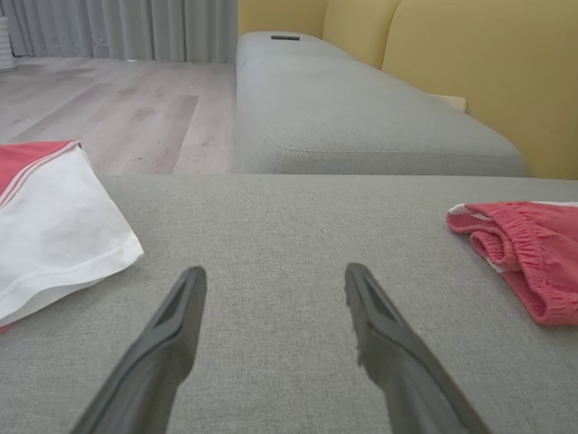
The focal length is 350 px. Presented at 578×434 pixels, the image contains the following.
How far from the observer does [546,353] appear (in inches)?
8.81

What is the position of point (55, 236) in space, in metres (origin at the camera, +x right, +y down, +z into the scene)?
(-0.164, 0.013, 0.237)

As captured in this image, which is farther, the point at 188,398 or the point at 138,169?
the point at 138,169

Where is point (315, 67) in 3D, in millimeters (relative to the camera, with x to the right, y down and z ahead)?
(84, -485, 1191)

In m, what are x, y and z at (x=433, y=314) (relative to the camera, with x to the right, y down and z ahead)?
(0.101, 0.068, 0.245)

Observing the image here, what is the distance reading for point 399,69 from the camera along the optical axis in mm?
1467

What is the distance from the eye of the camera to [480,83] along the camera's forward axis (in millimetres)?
969

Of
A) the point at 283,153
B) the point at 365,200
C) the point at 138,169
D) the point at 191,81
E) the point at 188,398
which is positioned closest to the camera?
the point at 188,398

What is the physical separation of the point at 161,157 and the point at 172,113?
65.2 centimetres

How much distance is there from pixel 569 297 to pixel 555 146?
64.6 cm

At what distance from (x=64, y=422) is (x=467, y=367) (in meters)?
0.229

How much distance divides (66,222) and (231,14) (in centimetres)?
370.3

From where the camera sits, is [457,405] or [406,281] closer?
[457,405]

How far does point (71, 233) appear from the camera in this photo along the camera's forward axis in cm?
24.2

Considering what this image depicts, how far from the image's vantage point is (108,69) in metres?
2.934

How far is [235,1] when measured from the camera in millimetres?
3352

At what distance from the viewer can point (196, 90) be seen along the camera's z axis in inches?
97.55

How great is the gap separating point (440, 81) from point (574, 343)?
109.9 cm

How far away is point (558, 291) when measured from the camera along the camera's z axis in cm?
24.0

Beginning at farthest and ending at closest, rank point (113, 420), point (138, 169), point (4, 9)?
1. point (4, 9)
2. point (138, 169)
3. point (113, 420)

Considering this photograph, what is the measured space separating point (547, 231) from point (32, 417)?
0.346 metres

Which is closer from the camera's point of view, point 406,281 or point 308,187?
point 406,281

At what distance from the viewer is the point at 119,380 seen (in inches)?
2.45
